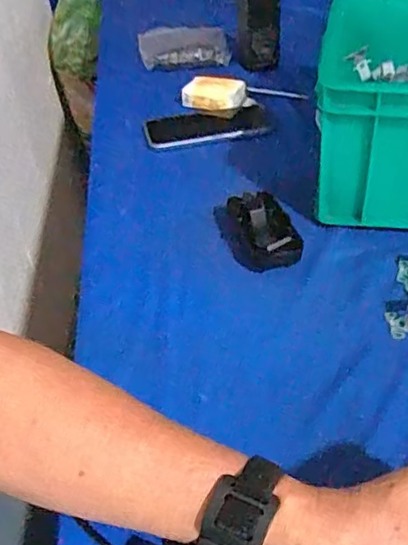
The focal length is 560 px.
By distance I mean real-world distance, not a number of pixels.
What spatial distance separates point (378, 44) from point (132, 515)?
1.984 feet

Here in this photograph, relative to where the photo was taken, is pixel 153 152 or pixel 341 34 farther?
pixel 153 152

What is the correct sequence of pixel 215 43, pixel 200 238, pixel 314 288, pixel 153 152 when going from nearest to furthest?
pixel 314 288, pixel 200 238, pixel 153 152, pixel 215 43

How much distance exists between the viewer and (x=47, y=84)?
157.4cm

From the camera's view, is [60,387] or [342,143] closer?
[60,387]

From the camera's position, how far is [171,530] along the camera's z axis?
312 mm

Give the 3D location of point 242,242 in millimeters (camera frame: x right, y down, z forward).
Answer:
(41, -27, 591)

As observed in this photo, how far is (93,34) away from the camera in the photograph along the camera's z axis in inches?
60.53

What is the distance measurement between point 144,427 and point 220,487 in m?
0.056

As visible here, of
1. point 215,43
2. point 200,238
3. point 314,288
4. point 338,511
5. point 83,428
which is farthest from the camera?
point 215,43

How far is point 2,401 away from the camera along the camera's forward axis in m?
0.323

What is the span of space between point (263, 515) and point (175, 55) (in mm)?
815

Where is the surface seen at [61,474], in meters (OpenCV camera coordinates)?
(-0.081, 0.116, 0.315)

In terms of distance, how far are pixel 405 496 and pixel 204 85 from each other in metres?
0.698

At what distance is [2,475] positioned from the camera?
32.2 cm

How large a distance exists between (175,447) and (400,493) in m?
0.126

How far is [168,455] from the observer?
1.021 ft

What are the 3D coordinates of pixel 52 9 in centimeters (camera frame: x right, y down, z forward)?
(-37.0, -63.8, 155.6)

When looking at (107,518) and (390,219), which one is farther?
(390,219)

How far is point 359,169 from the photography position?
0.562 meters

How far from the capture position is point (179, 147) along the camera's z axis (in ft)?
2.522

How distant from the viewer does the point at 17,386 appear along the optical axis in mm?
326

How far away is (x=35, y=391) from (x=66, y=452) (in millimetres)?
39
